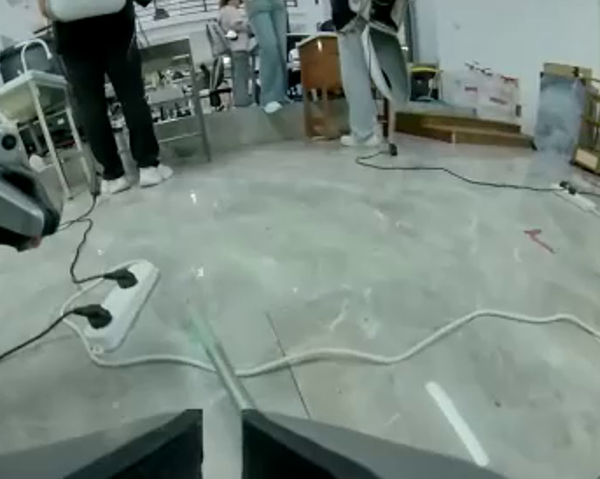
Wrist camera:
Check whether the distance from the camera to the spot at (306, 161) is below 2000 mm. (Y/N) Y
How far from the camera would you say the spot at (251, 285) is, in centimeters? Maybe 45.8 cm.
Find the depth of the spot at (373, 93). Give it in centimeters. Looks like 170.2 cm.
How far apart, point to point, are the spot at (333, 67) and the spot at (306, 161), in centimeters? Roughly 98.3 cm in a straight line.
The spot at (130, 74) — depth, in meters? Approximately 0.986 m.
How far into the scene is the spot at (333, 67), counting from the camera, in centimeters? 186.6 cm from the camera.
